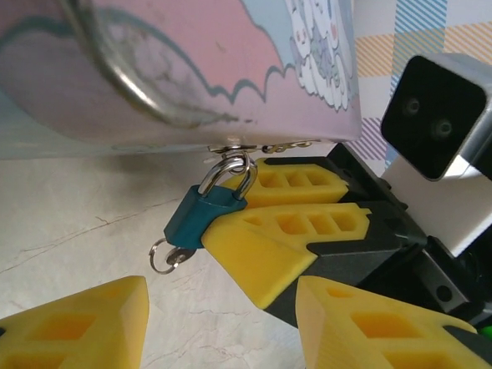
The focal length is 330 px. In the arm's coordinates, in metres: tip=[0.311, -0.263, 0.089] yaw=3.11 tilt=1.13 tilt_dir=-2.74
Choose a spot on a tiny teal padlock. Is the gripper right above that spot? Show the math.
Tiny teal padlock: pixel (201, 219)
Going straight down, the gripper lands at: (59, 256)
Error right in the image ~ 0.021 m
Error up in the image ~ 0.015 m
Image right, in the arm's axes = (cos(yaw), sin(yaw)) = (cos(3.11), sin(3.11)) = (-1.000, 0.032)
Image up, in the arm's axes = (-sin(yaw), cos(yaw)) = (-0.032, -1.000)
Move = error right * image right + error up * image up = 0.021 * (-1.000, 0.032) + 0.015 * (-0.032, -1.000) = (-0.021, -0.014) m
Target = tip + move = (0.311, -0.263) + (-0.021, -0.014) = (0.290, -0.277) m
Length of the move = sqrt((-0.021)**2 + (-0.014)**2) = 0.025 m
Lined up (within 0.02 m)? 0.025 >= 0.02, so no
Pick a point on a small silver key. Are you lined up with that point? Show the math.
Small silver key: pixel (176, 257)
Going straight down, the gripper lands at: (59, 256)
Error right in the image ~ 0.031 m
Error up in the image ~ -0.005 m
Image right, in the arm's axes = (cos(yaw), sin(yaw)) = (cos(3.11), sin(3.11)) = (-1.000, 0.032)
Image up, in the arm's axes = (-sin(yaw), cos(yaw)) = (-0.032, -1.000)
Move = error right * image right + error up * image up = 0.031 * (-1.000, 0.032) + (-0.005) * (-0.032, -1.000) = (-0.031, 0.006) m
Target = tip + move = (0.311, -0.263) + (-0.031, 0.006) = (0.280, -0.257) m
Length of the move = sqrt((-0.031)**2 + 0.006**2) = 0.032 m
Lined up (within 0.02 m)? 0.032 >= 0.02, so no
